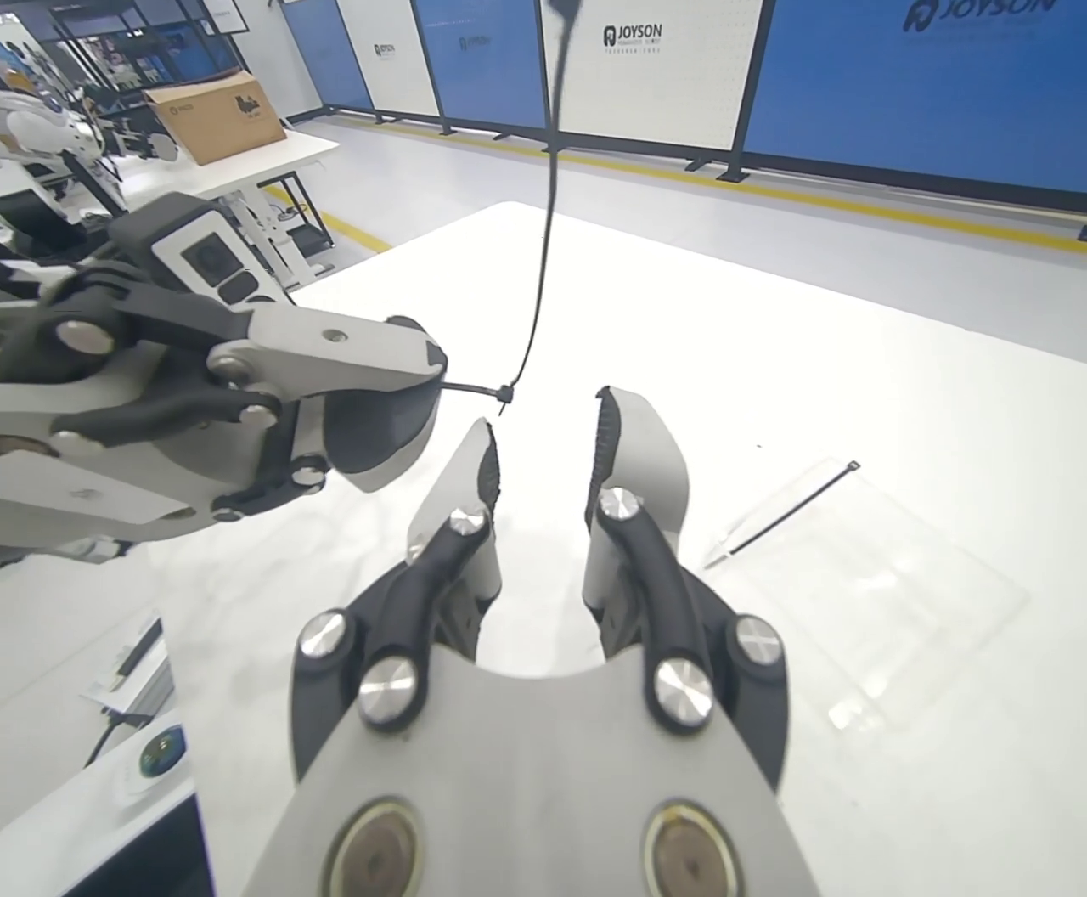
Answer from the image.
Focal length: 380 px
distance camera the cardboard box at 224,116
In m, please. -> around 1.184 meters
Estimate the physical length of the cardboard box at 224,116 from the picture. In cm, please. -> around 30.1 centimeters
